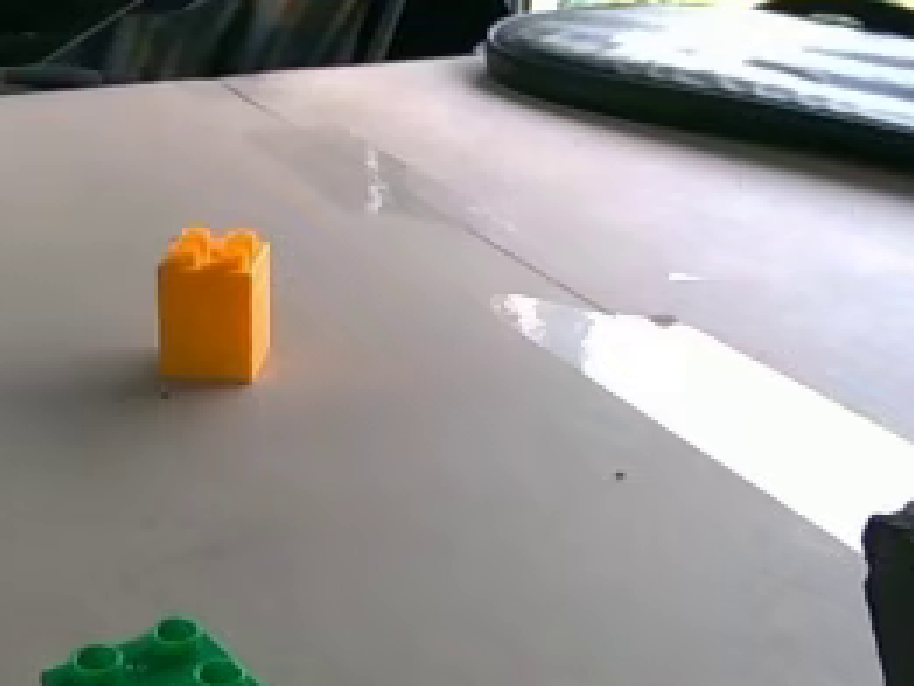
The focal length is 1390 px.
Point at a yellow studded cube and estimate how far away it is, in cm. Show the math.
Location: (211, 281)
Edges: (213, 236), (213, 379)
Size in pixels = 379 - 236 = 143 px
Real size ~ 4.4 cm
Distance from the camera = focal length * real size / size in pixels = 1390 * 4.4 / 143 = 42.8 cm
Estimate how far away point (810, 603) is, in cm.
31.0
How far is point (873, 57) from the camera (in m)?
0.764
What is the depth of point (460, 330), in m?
0.463
